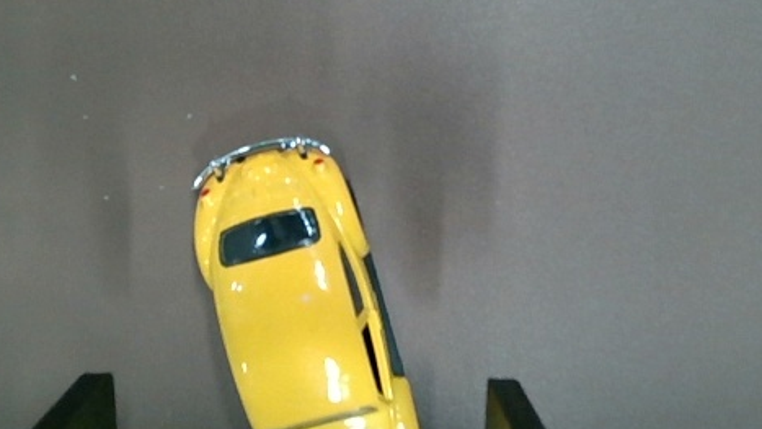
how far left right up down to get on the yellow beetle car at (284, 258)
Round it. -> left: 1 centimetre; up: 4 centimetres
